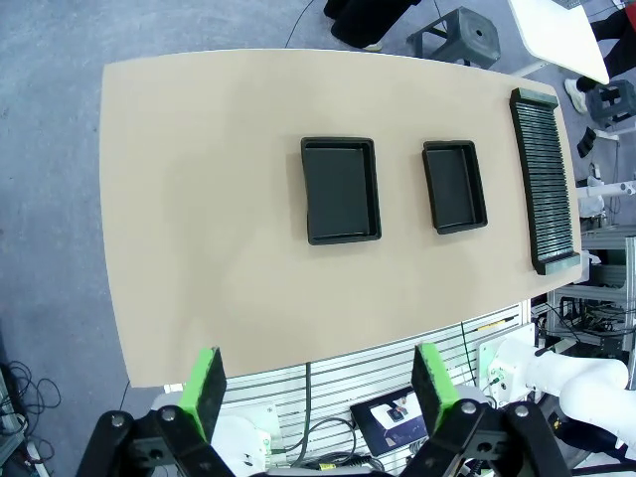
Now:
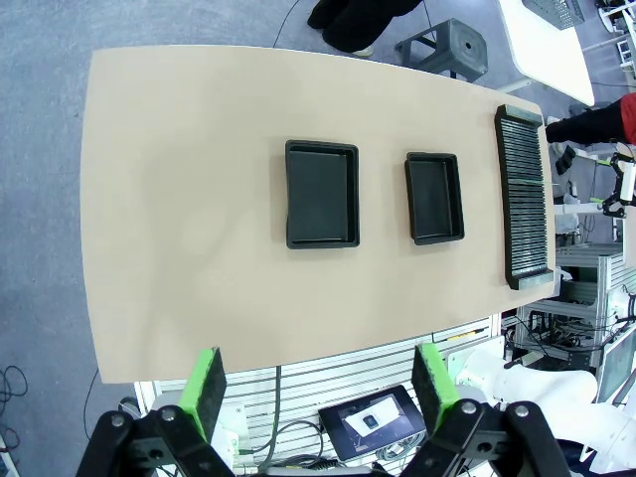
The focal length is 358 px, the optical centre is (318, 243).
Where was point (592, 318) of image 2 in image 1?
[623, 301]
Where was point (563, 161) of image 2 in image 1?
[585, 143]
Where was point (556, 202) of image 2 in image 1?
[579, 185]
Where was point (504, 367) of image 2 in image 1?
[535, 354]
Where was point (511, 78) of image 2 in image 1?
[525, 61]
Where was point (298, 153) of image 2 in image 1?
[314, 150]
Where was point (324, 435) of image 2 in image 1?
[357, 432]
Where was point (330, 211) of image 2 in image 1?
[350, 205]
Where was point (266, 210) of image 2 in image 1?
[286, 208]
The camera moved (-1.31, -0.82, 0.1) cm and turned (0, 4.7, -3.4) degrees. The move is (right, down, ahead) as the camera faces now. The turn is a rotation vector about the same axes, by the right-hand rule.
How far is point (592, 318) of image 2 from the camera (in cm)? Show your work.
Same point in image 1: (623, 301)
Lens distortion: too large to triangulate
Depth by eye ≈ 143.4 cm
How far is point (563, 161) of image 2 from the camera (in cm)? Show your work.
Same point in image 1: (585, 143)
Lens distortion: too large to triangulate
Depth by eye ≈ 226.4 cm
